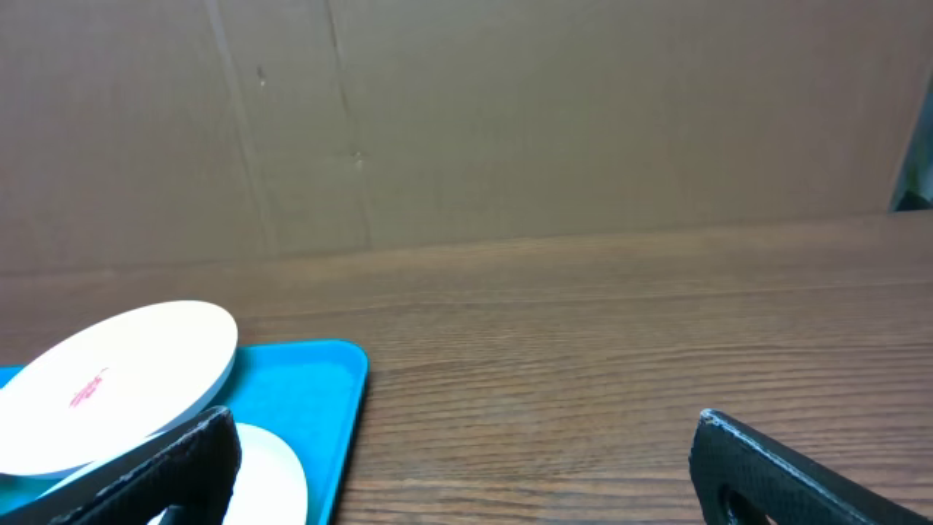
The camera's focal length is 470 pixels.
[request] wrist view, how much up or down to line the jaws with the mint plate near x=270, y=474? Use mm.
[reply] 180 millimeters down.
[request] Is the mint plate near x=270, y=474 still farther away than 200 millimeters along the line the tool tip is pointing?
[reply] No.
[request] Teleop check — nudging the hand 500 millimeters forward, would it still be short of the white plate near x=118, y=382?
[reply] No.
